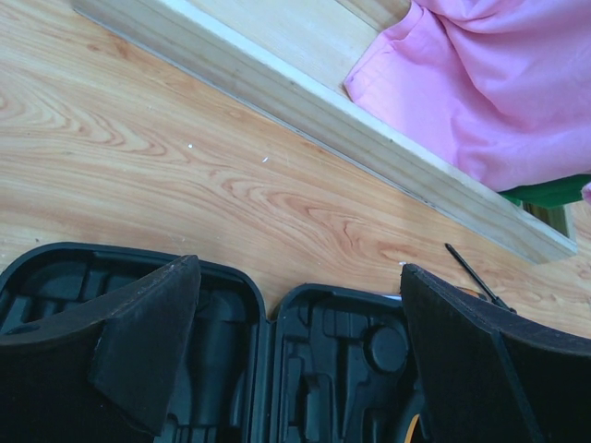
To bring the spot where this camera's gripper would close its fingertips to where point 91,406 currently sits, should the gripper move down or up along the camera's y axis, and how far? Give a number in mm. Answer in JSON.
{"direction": "down", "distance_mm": 19}

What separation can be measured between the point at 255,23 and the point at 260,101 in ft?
0.343

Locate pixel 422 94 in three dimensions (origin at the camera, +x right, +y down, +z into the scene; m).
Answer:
(0.155, -0.167, 0.460)

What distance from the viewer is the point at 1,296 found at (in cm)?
17.2

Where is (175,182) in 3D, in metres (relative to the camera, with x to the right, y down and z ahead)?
(-0.093, -0.032, 0.268)

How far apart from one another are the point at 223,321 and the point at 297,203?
0.123 meters

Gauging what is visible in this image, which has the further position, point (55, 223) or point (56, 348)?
point (55, 223)

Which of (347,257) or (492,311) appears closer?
(492,311)

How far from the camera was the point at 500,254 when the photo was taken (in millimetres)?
438

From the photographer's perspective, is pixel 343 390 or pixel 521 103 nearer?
pixel 343 390

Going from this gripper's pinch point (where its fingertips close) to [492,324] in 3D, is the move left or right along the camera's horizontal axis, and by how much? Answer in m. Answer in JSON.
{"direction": "right", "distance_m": 0.046}

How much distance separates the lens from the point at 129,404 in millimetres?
90

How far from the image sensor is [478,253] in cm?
41.7

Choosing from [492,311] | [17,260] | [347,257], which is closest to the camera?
[492,311]

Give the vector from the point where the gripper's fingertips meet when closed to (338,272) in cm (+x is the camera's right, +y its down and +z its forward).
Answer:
(3.3, 2.3, 16.2)

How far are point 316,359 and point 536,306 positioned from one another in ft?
1.068

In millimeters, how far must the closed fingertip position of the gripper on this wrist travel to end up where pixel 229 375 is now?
113

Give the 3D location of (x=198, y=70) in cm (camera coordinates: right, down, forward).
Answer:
(-8.7, -13.0, 30.1)

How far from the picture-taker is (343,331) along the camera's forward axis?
0.286 meters

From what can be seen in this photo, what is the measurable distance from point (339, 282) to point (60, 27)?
292 mm

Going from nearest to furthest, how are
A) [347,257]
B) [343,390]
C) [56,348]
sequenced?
[56,348] → [343,390] → [347,257]

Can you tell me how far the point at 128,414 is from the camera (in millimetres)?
89

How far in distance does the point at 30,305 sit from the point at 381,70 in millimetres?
412

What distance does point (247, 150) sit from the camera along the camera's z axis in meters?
0.309

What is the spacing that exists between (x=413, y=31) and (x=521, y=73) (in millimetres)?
132

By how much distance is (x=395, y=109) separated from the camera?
42.1cm

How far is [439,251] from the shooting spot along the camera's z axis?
38.4 centimetres
